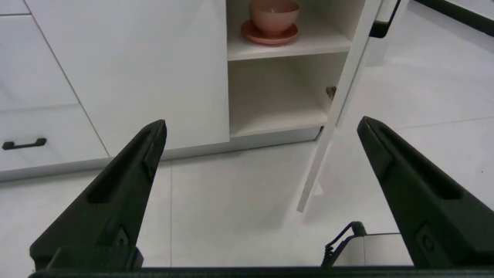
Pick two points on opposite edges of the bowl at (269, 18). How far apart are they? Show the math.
Real size ≈ 12.8 cm
Edge pixels: (251, 18), (296, 18)
Size in pixels = 296 - 251 = 45 px
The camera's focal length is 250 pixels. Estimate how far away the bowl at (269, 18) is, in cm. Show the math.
Distance from the camera = focal length · real size / size in pixels = 250 · 12.8 / 45 = 71.1 cm
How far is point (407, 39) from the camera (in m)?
1.80
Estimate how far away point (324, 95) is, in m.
0.91
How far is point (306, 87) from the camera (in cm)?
103.6
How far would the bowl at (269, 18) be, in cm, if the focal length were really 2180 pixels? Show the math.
Distance from the camera = focal length · real size / size in pixels = 2180 · 12.8 / 45 = 620.1 cm
